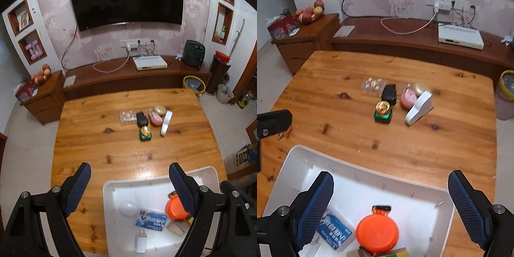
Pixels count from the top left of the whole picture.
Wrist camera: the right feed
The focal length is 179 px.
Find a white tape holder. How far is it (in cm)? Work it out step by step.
Location: (419, 108)
Edges: (405, 122), (431, 96)
Apparent size = √((431 − 405)² + (122 − 96)²) = 37 px
Actual size ≈ 8.5 cm
Distance = focal length × actual size ÷ apparent size = 179 × 8.5 ÷ 37 = 41.1 cm
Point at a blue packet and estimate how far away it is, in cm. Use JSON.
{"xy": [335, 232], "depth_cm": 26.9}
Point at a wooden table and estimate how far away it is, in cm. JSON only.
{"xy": [461, 141], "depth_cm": 39.3}
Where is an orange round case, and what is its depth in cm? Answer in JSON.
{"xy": [376, 232], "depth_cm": 26.3}
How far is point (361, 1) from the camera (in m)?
1.217
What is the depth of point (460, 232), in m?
0.288
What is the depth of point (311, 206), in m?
0.077
